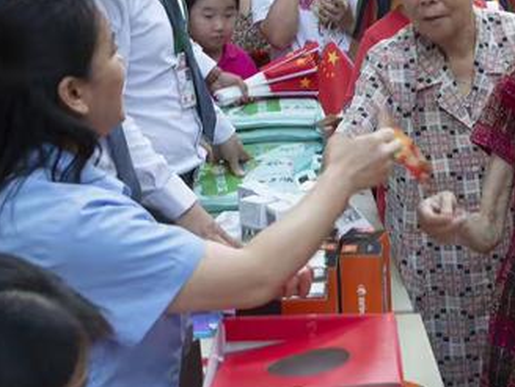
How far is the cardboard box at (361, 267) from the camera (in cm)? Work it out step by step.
Endpoints: (363, 231), (365, 314)
True size ≈ 18.2 cm
Apparent size = sqrt((365 - 363)^2 + (314 - 231)^2) = 83 px
Focal length ≈ 1180 px
Depth = focal length * true size / apparent size = 1180 * 18.2 / 83 = 258.7 cm
